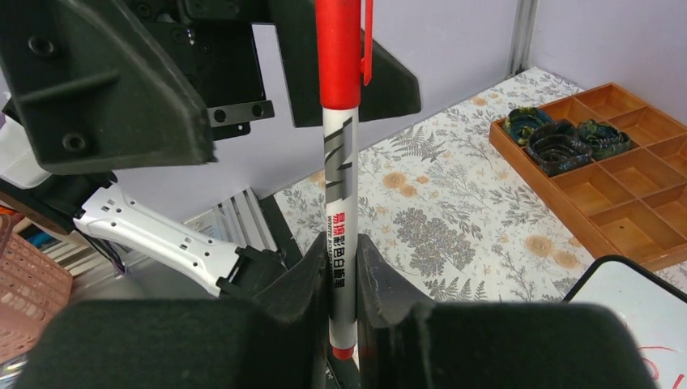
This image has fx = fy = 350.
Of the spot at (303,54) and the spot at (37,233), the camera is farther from the spot at (37,233).
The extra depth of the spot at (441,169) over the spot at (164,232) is 255 mm.
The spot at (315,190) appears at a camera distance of 723 mm.
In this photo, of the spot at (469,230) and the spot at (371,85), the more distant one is the spot at (469,230).
